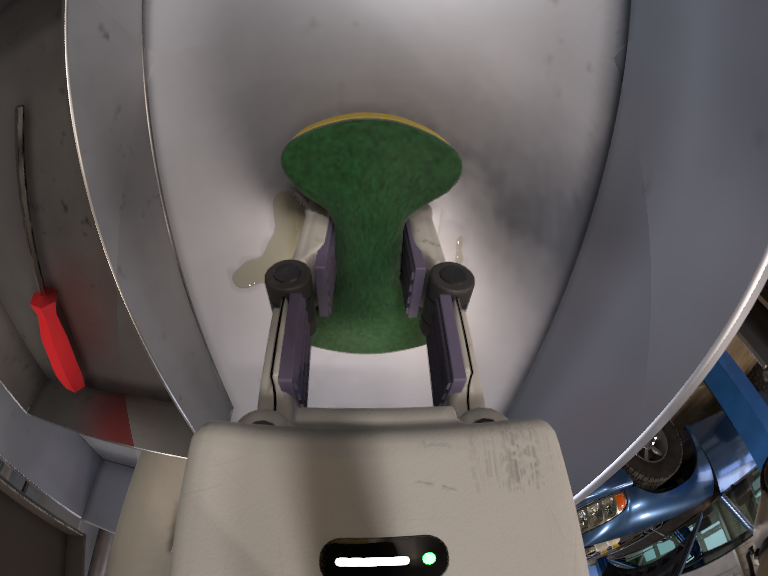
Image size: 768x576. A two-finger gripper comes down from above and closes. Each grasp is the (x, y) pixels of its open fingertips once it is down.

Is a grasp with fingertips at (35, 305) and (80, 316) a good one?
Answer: Yes

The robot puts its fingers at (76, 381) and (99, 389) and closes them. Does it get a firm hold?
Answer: No

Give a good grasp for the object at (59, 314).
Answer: [[23, 258], [64, 260]]

